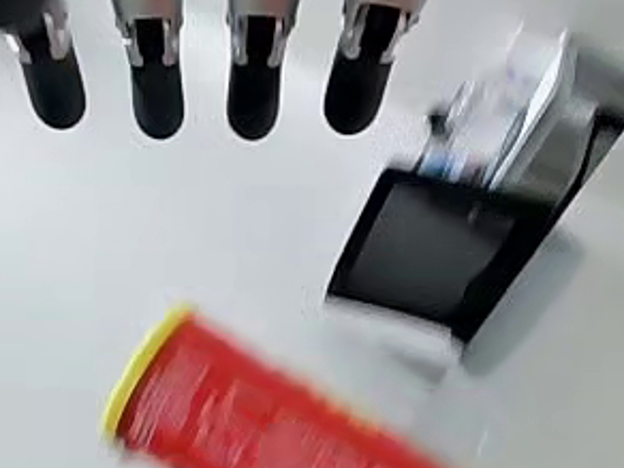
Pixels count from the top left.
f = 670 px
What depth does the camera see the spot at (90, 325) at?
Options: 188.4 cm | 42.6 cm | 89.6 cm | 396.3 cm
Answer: 89.6 cm
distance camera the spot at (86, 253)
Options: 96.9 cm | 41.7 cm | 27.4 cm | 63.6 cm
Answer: 96.9 cm
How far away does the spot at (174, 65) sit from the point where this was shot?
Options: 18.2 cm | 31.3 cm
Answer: 18.2 cm
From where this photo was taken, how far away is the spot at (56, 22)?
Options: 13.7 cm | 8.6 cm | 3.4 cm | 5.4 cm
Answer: 13.7 cm
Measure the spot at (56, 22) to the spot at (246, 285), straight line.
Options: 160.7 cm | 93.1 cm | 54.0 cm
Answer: 93.1 cm
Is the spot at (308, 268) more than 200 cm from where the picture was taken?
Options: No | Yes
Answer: No
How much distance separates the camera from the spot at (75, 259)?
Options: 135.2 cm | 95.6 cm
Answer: 95.6 cm
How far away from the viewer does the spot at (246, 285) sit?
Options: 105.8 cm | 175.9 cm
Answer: 105.8 cm
